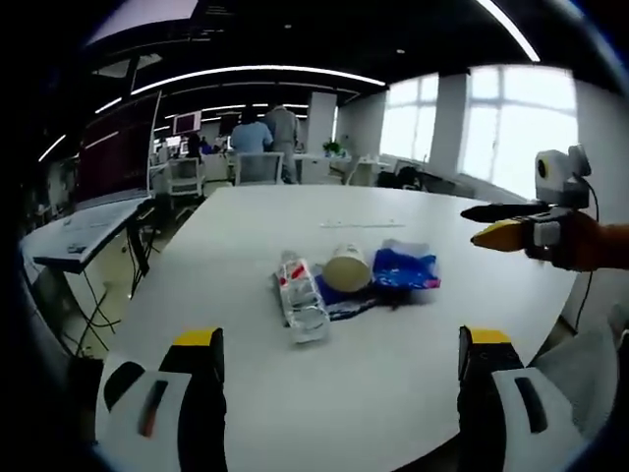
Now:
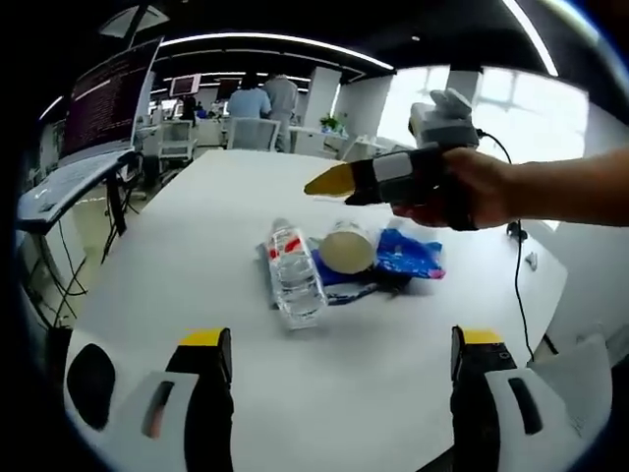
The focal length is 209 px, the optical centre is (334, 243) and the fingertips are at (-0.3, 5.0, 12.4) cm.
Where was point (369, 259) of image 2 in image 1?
[366, 277]
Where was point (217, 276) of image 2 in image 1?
[236, 303]
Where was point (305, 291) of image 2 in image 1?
[311, 309]
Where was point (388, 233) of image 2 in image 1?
[383, 253]
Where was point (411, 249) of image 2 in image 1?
[407, 264]
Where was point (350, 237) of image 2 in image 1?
[347, 261]
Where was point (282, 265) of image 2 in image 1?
[290, 289]
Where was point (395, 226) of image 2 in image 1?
[389, 246]
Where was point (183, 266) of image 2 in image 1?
[206, 296]
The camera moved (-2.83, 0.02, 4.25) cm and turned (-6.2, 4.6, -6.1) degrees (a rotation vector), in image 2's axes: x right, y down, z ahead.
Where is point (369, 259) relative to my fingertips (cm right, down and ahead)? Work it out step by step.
Match in image 1: (366, 277)
Lens distortion: small
With the camera's turn undone = (366, 277) rotated by (6.2, -4.6, 6.1) degrees = (346, 256)
Disparity in x = 346 - 369 = -23 px
Pixels from centre = 346 - 334 = 12 px
Depth = (focal length × move right - pixels from centre × move ahead) / disparity = (209 × (-2.83) - 12 × 4.25) / (-23) = (-591.47 - 51) / (-23) = -642.47 / (-23) = 27.9 cm
Right of the camera = (x - centre x) × depth / focal length = (369 - 334) × 27.9 / 209 = 4.7 cm
Down from the camera = (y - centre y) × depth / focal length = (259 - 243) × 27.9 / 209 = 2.1 cm
Offset = (right, down, depth) - fingertips = (4.7, 2.1, 27.9) - (-0.3, 5.0, 12.4) = (5.0, -2.9, 15.5) cm
Is that point where the fingertips would close? no
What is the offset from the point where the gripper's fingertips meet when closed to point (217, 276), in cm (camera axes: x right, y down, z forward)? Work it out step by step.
Match in image 1: (236, 303)
Lens distortion: too large to triangulate
Depth by eye ≈ 24.9 cm
Right of the camera ≈ -15.9 cm
Down from the camera ≈ 4.5 cm
Offset = (right, down, depth) - fingertips = (-15.9, 4.5, 24.9) - (-0.3, 5.0, 12.4) = (-15.6, -0.5, 12.5) cm
Is that point where the fingertips would close? no
